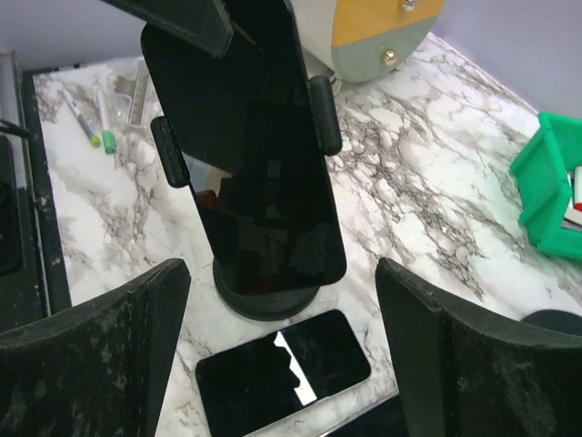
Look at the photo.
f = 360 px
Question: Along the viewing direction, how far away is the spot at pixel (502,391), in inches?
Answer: The depth is 2.3 in.

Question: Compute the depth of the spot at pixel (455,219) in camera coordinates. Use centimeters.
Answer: It's 43.5 cm away.

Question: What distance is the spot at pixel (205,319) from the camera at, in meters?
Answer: About 0.336 m from the camera.

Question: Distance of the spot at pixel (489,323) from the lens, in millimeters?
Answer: Somewhere near 79 mm.

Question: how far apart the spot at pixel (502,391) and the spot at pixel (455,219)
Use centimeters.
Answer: approx 41.1 cm

